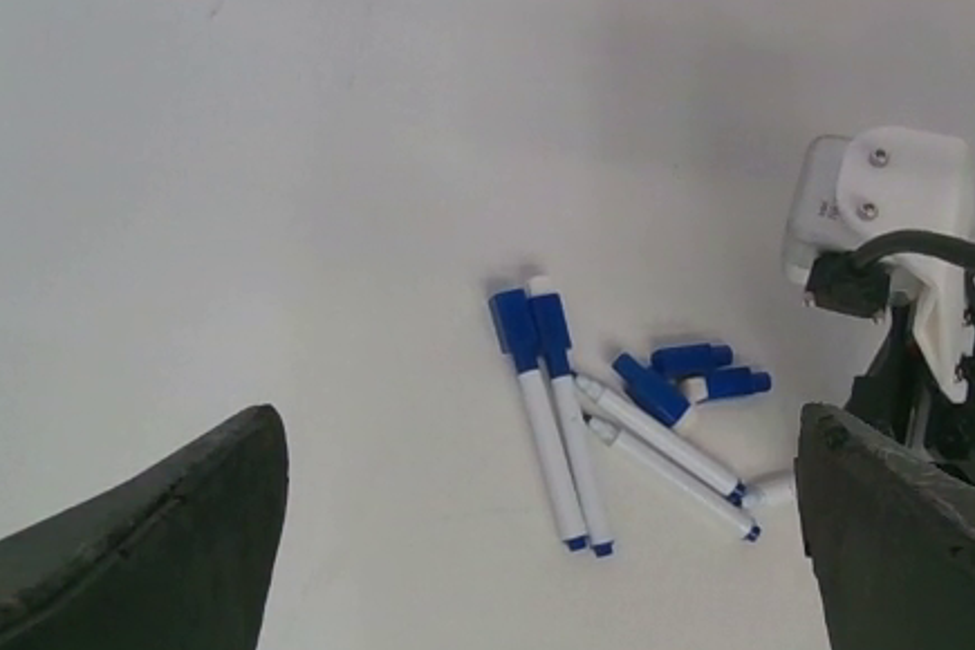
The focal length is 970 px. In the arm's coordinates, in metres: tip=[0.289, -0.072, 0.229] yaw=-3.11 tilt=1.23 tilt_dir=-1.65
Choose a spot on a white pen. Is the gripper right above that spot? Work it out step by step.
White pen: pixel (615, 409)
Where the gripper would land: (367, 553)
Gap right in the picture ≈ 0.094 m
Gap up in the picture ≈ 0.059 m
Picture right, in the arm's axes = (cos(yaw), sin(yaw)) = (cos(-3.11), sin(-3.11)) = (-1.000, -0.032)
Picture up, in the arm's axes = (-sin(yaw), cos(yaw)) = (0.032, -1.000)
Move = gap right · picture right + gap up · picture up = 0.094 · (-1.000, -0.032) + 0.059 · (0.032, -1.000) = (-0.092, -0.062) m
Goal = tip + move = (0.289, -0.072) + (-0.092, -0.062) = (0.197, -0.134) m
Distance to move = √((-0.092)² + (-0.062)²) = 0.111 m
Lined up (within 0.02 m)? 0.111 ≥ 0.02, so no
